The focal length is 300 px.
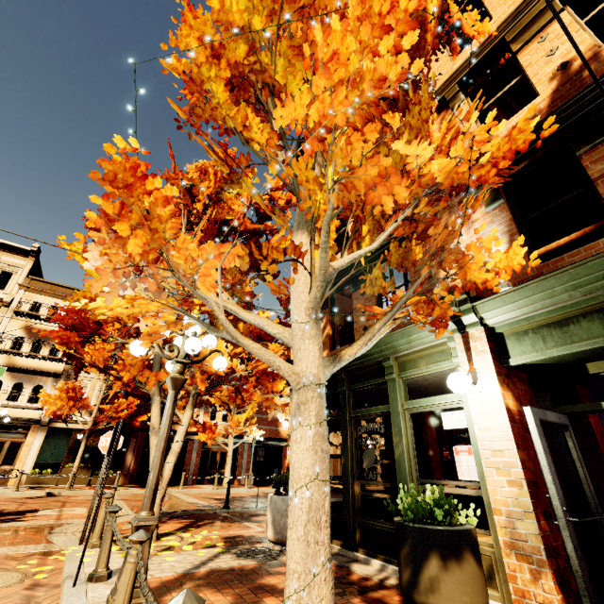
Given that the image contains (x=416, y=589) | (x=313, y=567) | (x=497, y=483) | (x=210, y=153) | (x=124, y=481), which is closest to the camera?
(x=313, y=567)

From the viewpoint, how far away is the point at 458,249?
2.80m

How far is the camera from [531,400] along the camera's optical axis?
15.4 feet

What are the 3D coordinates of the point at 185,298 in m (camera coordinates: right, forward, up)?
(-1.24, 3.22, 0.04)

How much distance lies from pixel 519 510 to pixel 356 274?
18.0 ft

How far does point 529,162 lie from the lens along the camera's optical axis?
199 inches

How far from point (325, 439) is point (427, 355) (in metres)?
3.78

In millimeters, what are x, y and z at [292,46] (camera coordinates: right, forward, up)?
(-95, 2900, 2452)

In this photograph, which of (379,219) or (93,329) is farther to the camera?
(93,329)

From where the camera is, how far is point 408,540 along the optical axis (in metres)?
3.83

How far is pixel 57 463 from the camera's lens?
706 inches

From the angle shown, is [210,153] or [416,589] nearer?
[416,589]

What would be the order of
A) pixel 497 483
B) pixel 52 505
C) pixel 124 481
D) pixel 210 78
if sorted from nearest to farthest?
pixel 210 78
pixel 497 483
pixel 52 505
pixel 124 481

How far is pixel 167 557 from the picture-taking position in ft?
17.1

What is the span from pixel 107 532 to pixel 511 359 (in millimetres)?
6469

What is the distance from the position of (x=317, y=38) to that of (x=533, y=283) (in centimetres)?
416

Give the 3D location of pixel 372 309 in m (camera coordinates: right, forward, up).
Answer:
(0.88, 3.76, -0.09)

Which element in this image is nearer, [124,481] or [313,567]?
[313,567]

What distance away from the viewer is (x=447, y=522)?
158 inches

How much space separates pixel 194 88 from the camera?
3326 millimetres

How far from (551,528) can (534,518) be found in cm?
35

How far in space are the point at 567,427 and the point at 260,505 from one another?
12.6 metres

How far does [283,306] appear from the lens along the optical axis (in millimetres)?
16016
